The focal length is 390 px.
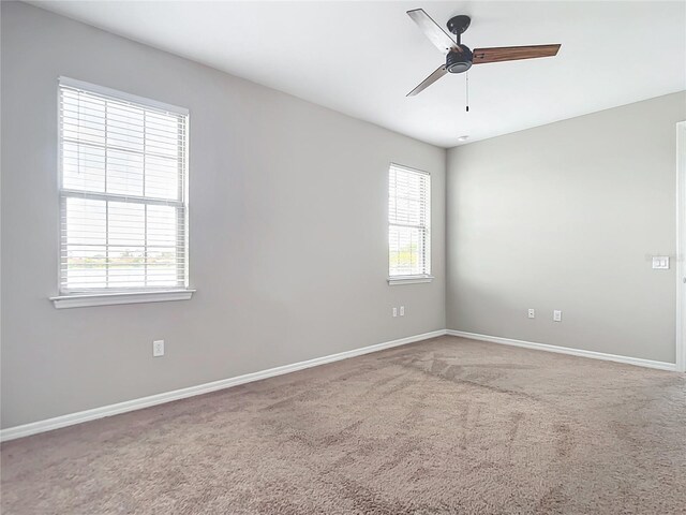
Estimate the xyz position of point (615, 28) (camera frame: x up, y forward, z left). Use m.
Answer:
(1.58, 2.70, -1.89)

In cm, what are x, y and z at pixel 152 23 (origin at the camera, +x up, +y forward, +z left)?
(159, 265, 129)

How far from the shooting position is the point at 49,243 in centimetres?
252

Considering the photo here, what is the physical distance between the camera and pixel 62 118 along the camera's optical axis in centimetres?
259

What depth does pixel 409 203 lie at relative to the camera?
17.3 feet

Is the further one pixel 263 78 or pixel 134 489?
pixel 263 78

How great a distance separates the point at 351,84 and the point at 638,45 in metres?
2.24

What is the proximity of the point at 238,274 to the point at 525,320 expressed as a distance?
142 inches

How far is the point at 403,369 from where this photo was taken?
3887mm

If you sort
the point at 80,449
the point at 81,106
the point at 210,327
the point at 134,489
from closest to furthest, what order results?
the point at 134,489
the point at 80,449
the point at 81,106
the point at 210,327

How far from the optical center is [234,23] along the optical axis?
264cm

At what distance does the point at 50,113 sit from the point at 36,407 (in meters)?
1.88

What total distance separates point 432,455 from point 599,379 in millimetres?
2316

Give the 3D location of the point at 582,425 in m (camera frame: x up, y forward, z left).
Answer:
(-1.12, 2.60, -1.60)

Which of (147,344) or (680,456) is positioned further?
(147,344)

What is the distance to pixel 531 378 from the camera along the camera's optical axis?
3635 millimetres

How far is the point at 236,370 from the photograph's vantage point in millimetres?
3414

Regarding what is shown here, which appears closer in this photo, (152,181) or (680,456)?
(680,456)

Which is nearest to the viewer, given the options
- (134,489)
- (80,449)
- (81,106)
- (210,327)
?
(134,489)

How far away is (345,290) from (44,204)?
2.79 meters

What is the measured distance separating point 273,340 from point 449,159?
3728mm

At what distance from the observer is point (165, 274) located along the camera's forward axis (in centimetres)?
305

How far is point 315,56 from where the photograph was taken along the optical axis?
308 centimetres
